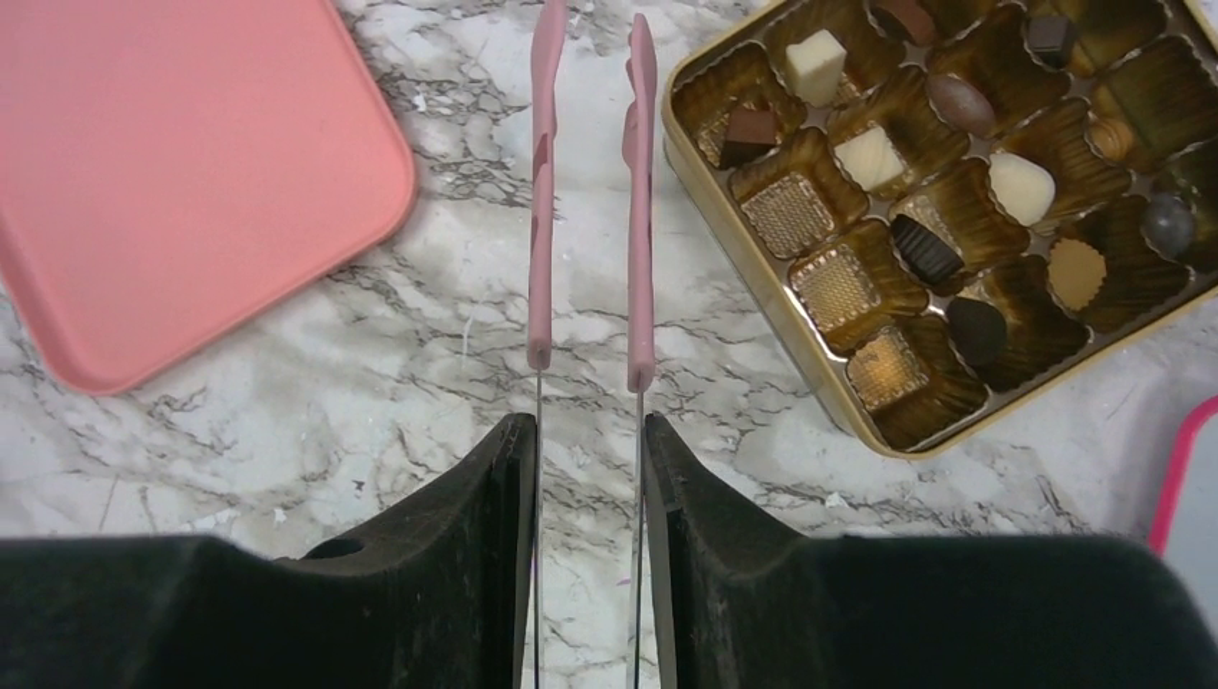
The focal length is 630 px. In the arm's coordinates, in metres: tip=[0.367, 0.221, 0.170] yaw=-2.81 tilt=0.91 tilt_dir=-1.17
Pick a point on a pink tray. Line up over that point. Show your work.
Pink tray: at (208, 168)
Where the gripper would land: (633, 397)
Gap right in the picture ≈ -0.216 m
Gap up in the picture ≈ 0.120 m
Picture right, in the arm's axes = (cos(yaw), sin(yaw)) = (cos(-2.81), sin(-2.81)) = (-0.946, -0.326)
Picture up, in the arm's axes = (-sin(yaw), cos(yaw)) = (0.326, -0.946)
Move = gap right × picture right + gap up × picture up = -0.216 × (-0.946, -0.326) + 0.120 × (0.326, -0.946) = (0.243, -0.043) m
New position = tip + move = (0.367, 0.221) + (0.243, -0.043) = (0.610, 0.178) m
Distance to move = √(0.243² + (-0.043)²) = 0.247 m
Lined up to begin with (within 0.02 m)? 0.247 ≥ 0.02, so no
